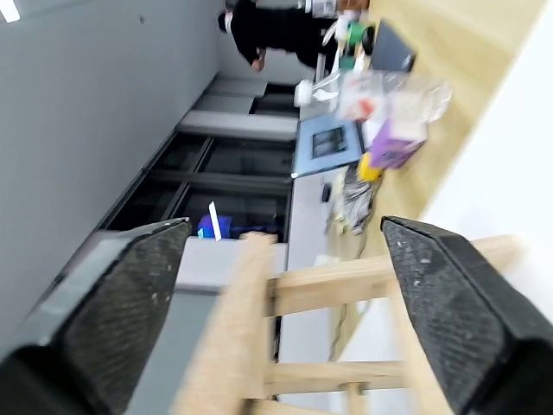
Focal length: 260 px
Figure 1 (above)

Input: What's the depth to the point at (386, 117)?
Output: 16.5 in
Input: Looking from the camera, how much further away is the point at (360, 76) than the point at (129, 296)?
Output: 13.2 in
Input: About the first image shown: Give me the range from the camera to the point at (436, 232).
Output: 2.9 in
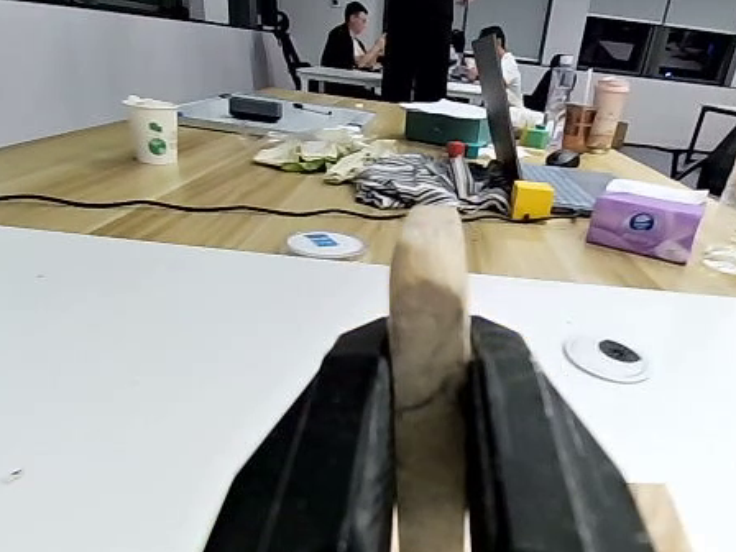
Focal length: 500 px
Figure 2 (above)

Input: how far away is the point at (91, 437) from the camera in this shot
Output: 9.8 in
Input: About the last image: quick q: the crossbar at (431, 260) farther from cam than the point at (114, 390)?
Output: no
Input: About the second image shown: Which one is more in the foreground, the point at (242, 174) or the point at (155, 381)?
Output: the point at (155, 381)
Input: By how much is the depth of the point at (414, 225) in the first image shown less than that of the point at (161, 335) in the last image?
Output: 9.7 in
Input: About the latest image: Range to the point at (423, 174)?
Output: 27.1 in
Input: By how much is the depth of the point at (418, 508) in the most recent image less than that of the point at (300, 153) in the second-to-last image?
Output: 30.6 in
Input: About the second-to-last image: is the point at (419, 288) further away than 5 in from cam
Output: no
